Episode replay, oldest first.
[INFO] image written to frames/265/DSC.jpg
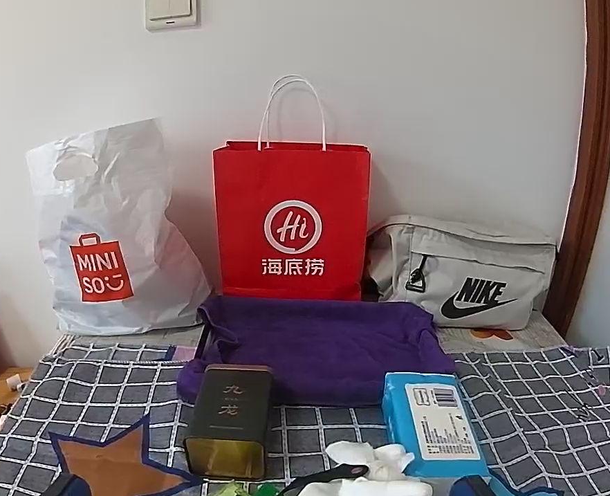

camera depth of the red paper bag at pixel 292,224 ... 0.643m
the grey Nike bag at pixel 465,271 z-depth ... 0.672m
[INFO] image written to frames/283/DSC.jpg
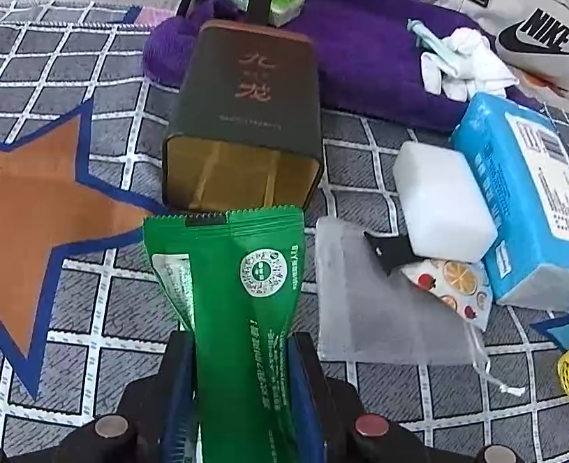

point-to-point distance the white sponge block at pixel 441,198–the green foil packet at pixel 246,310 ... 0.172m
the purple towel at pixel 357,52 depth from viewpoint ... 0.386m
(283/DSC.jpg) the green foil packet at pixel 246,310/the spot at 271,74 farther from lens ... the spot at 271,74
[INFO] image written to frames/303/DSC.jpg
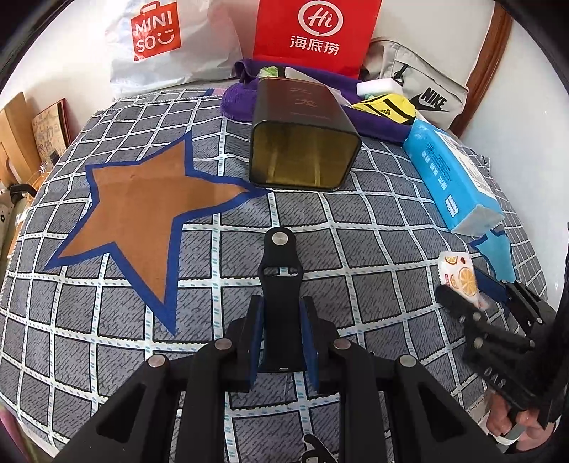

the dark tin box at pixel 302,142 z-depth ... 0.141m
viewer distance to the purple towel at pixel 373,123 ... 0.234m
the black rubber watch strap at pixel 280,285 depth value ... 0.130m
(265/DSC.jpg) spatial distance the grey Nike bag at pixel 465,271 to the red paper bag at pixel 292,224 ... 0.293m
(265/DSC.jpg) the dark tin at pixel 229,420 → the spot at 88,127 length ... 0.570m
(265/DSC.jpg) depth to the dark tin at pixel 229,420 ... 0.383m
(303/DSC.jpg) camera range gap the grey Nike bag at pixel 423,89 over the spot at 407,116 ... 0.066m
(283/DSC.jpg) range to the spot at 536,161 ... 0.267m
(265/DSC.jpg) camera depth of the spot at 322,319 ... 0.672m
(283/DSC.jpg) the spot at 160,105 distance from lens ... 0.285m
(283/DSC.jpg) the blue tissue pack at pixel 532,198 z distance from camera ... 0.243m
